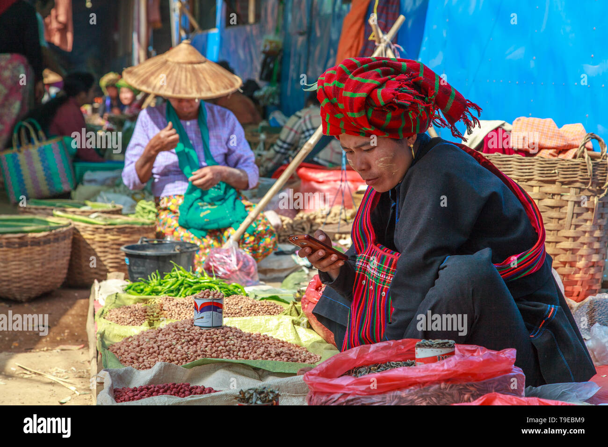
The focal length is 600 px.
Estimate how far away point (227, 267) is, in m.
3.965
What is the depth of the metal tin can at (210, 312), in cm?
262.9
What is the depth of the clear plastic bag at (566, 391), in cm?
173.6
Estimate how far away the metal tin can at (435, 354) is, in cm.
158.4
